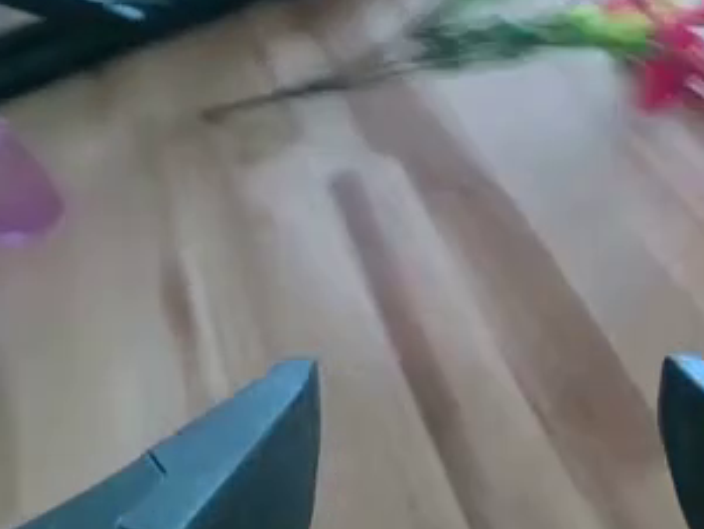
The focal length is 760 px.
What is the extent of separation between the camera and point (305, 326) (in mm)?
377

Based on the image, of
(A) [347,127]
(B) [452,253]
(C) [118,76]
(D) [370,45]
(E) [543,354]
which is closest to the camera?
(E) [543,354]

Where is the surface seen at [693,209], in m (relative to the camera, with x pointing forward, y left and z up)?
(0.354, -0.166, 0.027)

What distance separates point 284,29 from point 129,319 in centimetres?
25.7

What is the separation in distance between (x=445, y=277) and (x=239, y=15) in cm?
32.2

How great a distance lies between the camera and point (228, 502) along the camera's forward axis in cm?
6.9

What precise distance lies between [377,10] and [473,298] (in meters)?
0.275

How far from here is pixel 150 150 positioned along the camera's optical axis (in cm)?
50.7

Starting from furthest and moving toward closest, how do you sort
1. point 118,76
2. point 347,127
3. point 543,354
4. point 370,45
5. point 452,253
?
point 118,76
point 370,45
point 347,127
point 452,253
point 543,354

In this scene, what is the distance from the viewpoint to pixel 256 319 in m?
0.389

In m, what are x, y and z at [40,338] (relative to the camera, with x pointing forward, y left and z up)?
(0.424, 0.164, -0.039)

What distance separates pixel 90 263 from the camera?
45.1 cm

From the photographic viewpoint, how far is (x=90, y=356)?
405 millimetres

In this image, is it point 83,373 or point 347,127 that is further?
point 347,127

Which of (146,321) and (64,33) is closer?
(146,321)

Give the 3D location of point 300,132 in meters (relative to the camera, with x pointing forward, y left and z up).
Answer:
(0.478, 0.030, 0.082)

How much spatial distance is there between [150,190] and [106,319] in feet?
0.314

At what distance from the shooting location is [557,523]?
28.1 centimetres

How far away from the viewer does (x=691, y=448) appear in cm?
9.2

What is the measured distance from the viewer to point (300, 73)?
518mm

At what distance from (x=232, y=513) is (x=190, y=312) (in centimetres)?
34.1

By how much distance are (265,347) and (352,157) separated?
0.132 meters

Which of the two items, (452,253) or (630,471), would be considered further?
(452,253)
